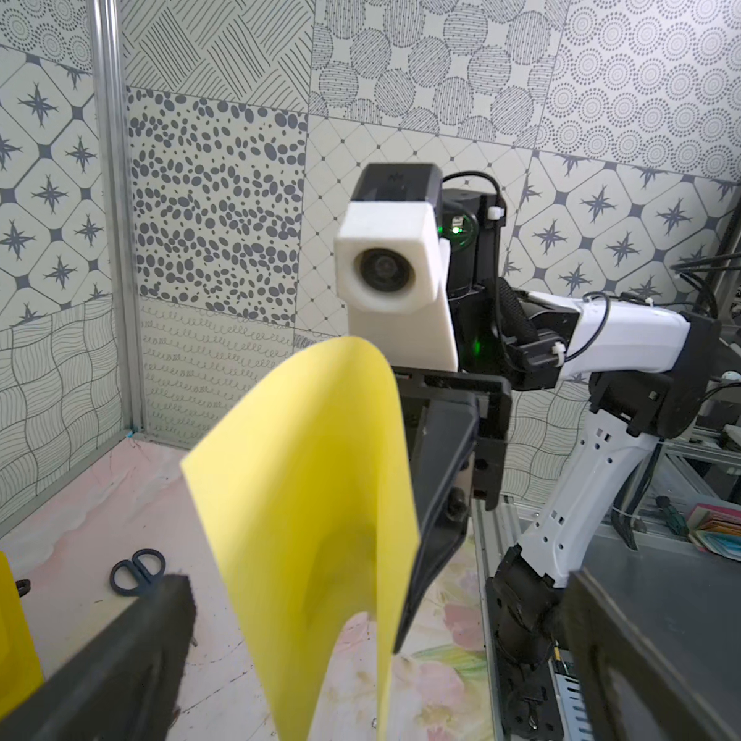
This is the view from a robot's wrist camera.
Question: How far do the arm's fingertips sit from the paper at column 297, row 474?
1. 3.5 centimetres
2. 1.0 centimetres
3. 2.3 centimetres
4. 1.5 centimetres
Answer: 1

